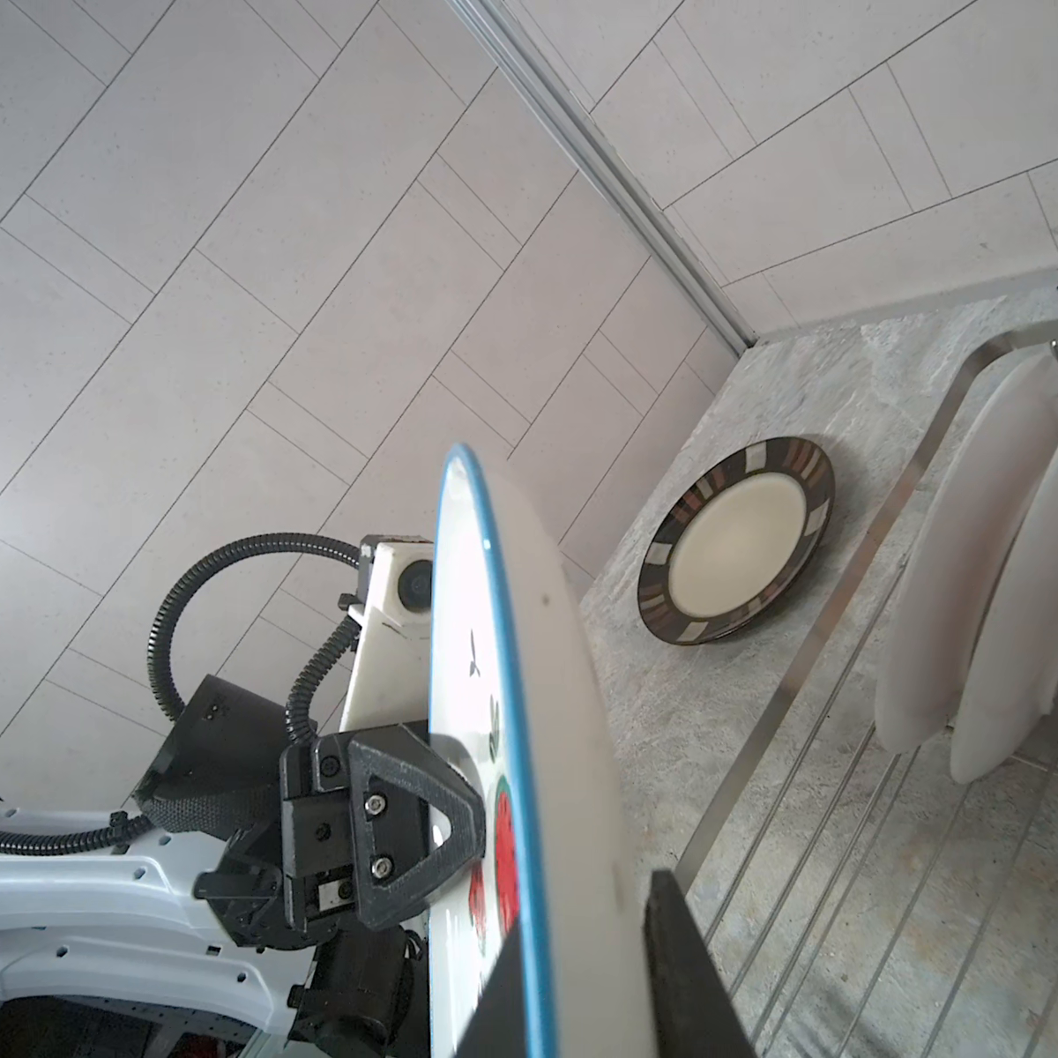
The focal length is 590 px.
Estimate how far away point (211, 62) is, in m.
0.593
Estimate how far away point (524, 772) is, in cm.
6.1
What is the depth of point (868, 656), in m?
0.412
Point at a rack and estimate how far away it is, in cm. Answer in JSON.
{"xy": [957, 923], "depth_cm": 29.6}
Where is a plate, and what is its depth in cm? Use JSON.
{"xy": [740, 534], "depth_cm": 57.0}
